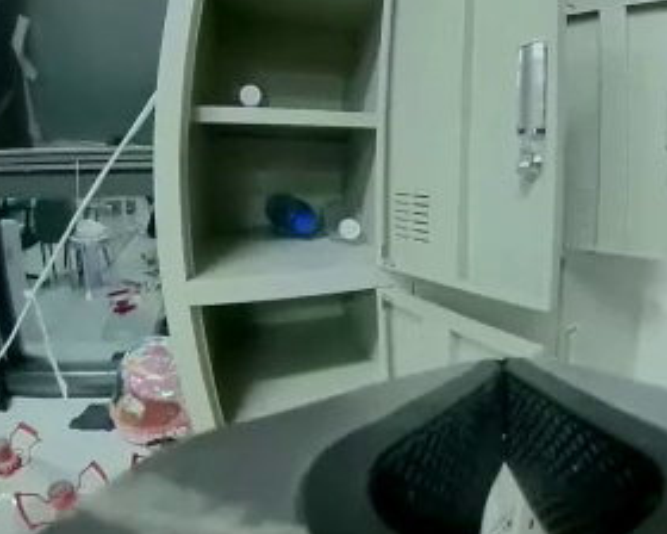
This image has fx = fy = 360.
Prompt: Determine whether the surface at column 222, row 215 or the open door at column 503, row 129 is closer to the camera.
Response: Closer: the open door at column 503, row 129

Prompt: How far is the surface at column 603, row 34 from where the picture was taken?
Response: About 14.1 inches.

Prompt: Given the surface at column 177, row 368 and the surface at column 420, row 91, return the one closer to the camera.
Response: Going with the surface at column 420, row 91.

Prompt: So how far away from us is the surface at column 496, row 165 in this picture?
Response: It's 12.7 inches away.

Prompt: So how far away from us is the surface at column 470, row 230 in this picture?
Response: The surface at column 470, row 230 sits about 14.5 inches away.

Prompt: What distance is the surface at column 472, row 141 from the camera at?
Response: Roughly 13.5 inches from the viewpoint.

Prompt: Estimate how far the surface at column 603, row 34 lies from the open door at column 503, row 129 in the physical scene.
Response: That's roughly 12.4 inches.

